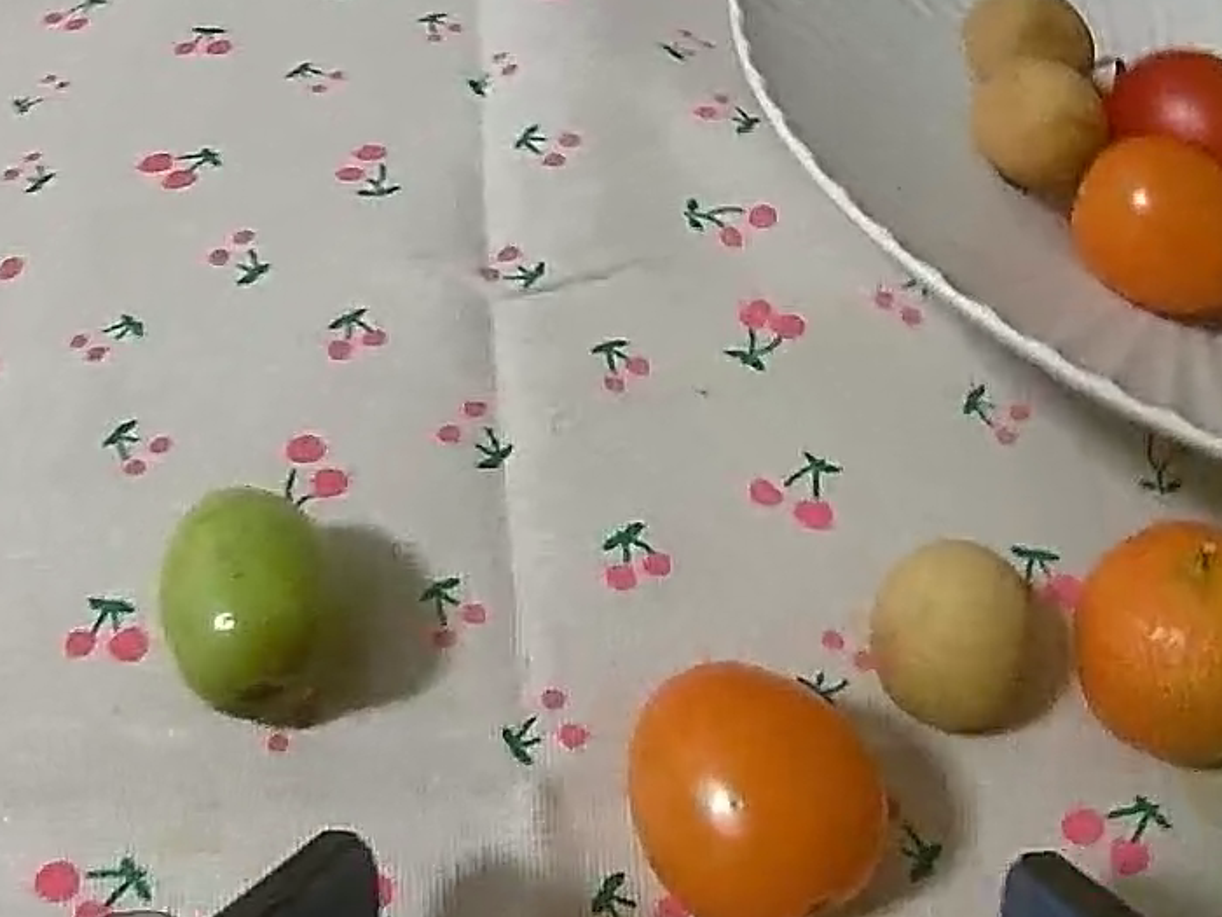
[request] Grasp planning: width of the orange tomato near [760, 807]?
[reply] 1.2 inches
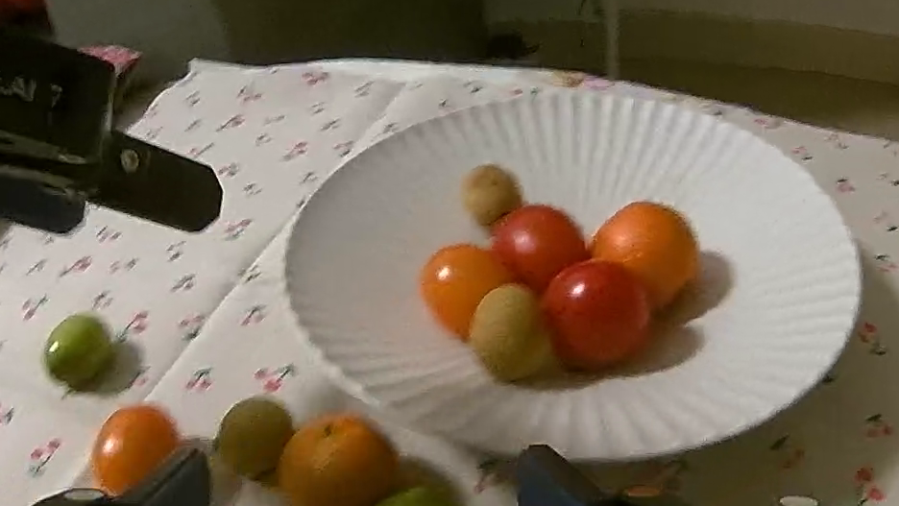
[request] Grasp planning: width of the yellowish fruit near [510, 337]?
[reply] 0.9 inches
